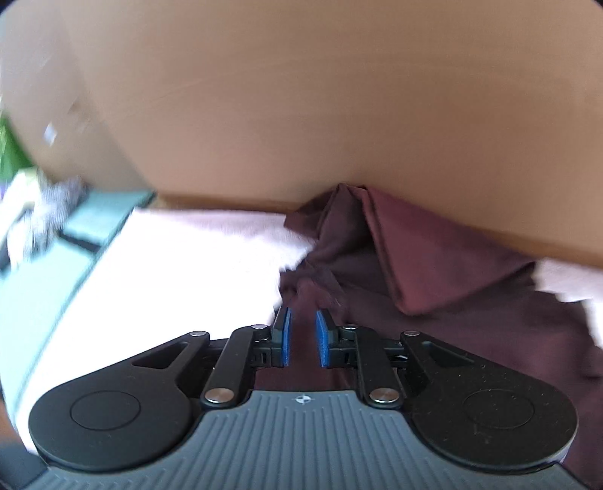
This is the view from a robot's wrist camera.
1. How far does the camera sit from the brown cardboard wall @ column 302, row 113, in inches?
8.3 inches
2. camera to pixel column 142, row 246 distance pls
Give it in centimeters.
31.0 centimeters
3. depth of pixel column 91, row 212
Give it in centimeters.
43.2 centimeters
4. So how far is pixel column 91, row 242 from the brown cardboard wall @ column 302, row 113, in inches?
15.2 inches
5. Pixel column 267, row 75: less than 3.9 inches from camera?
No
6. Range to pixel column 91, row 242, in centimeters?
35.6 centimeters
